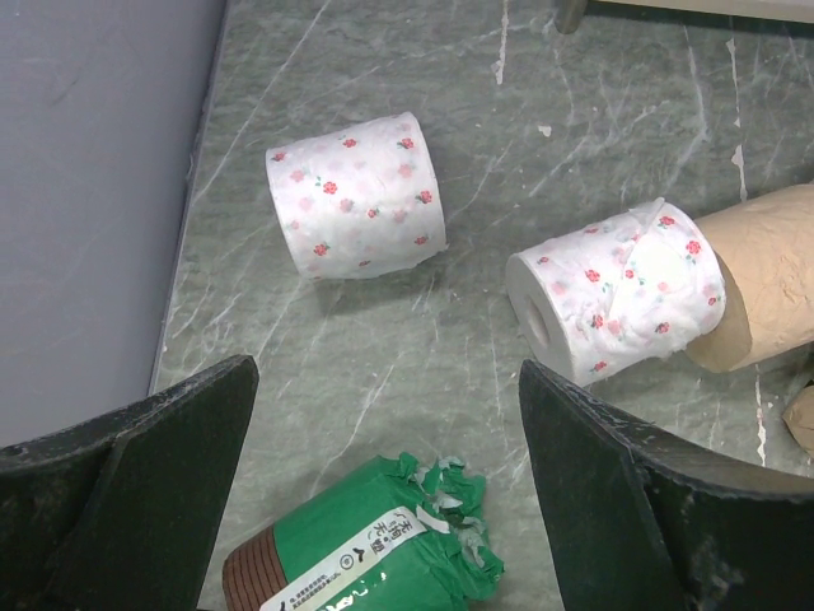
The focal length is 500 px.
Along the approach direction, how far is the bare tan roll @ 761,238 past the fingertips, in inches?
approximately 6.8 in
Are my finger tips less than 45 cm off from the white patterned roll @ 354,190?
yes
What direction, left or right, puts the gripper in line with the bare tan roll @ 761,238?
right
